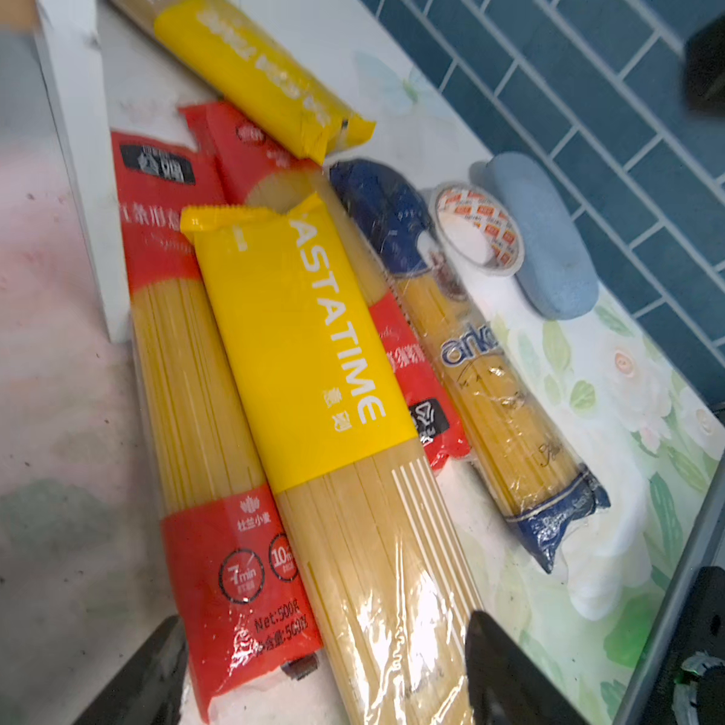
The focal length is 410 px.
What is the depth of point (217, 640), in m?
0.164
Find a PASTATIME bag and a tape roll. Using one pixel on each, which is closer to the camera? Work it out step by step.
PASTATIME bag: pixel (310, 351), depth: about 20.6 cm
Tape roll: pixel (482, 228), depth: about 35.7 cm
Compare the depths: 20.6 < 35.7
Answer: PASTATIME bag
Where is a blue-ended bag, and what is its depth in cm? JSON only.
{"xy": [500, 376], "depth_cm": 26.5}
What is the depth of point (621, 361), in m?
0.374
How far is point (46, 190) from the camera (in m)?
0.242
